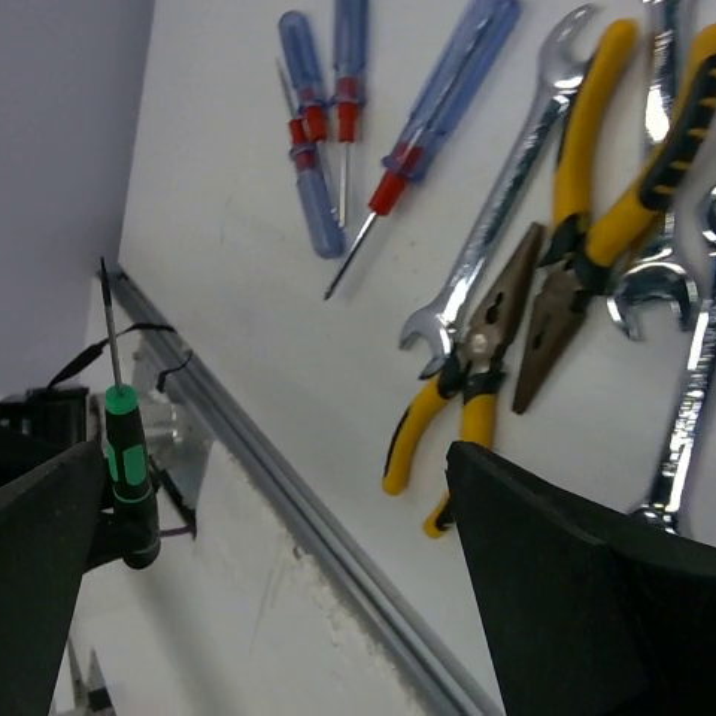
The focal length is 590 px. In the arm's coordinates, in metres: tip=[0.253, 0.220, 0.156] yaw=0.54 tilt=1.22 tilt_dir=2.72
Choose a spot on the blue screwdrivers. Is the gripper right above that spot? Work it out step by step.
Blue screwdrivers: at (452, 90)
Going straight down, the gripper lands at: (617, 424)
Gap right in the picture ~ -0.065 m
Gap up in the picture ~ 0.162 m
Picture right, in the arm's axes = (cos(yaw), sin(yaw)) = (cos(0.54), sin(0.54)) = (0.858, 0.514)
Picture up, in the arm's axes = (-sin(yaw), cos(yaw)) = (-0.514, 0.858)
Move = gap right * picture right + gap up * picture up = -0.065 * (0.858, 0.514) + 0.162 * (-0.514, 0.858) = (-0.139, 0.106) m
New position = tip + move = (0.253, 0.220) + (-0.139, 0.106) = (0.114, 0.326) m
Distance to move = sqrt((-0.139)**2 + 0.106**2) = 0.175 m
Lined up (within 0.02 m)? 0.175 >= 0.02, so no
